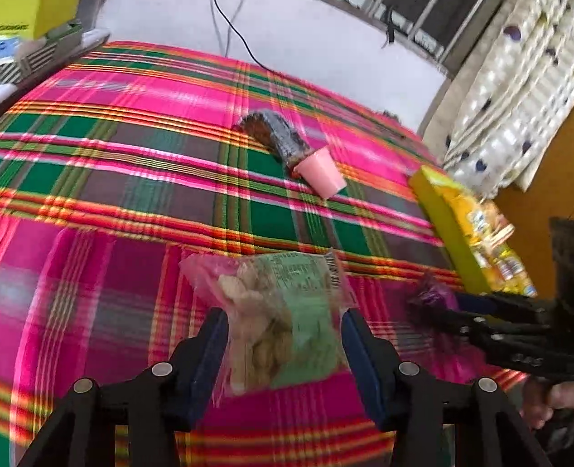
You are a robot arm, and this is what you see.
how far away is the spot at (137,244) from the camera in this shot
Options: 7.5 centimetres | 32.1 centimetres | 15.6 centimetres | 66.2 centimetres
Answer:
15.6 centimetres
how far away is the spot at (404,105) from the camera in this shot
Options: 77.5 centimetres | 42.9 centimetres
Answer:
77.5 centimetres
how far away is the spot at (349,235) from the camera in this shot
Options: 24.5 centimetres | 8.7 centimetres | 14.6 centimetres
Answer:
24.5 centimetres
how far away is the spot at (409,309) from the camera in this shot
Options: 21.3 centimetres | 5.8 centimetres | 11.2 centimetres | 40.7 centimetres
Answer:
21.3 centimetres
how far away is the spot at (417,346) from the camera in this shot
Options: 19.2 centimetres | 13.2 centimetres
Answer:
19.2 centimetres
